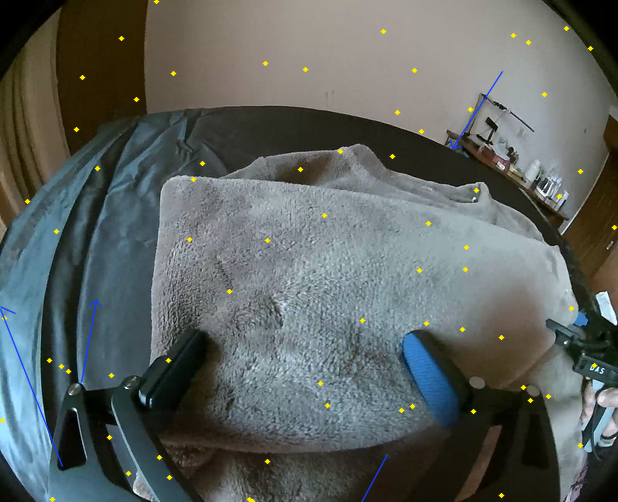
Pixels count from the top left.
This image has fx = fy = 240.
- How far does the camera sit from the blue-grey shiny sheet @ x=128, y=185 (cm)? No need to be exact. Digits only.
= 20
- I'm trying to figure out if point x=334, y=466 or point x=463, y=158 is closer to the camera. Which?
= point x=334, y=466
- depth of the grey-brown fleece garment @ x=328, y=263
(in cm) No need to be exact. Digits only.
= 11
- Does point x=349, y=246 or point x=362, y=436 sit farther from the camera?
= point x=349, y=246
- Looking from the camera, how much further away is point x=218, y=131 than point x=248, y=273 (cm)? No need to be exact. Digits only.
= 19
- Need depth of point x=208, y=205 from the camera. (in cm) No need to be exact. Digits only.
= 13
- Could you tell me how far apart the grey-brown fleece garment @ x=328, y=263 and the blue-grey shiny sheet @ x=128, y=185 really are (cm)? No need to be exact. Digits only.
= 25
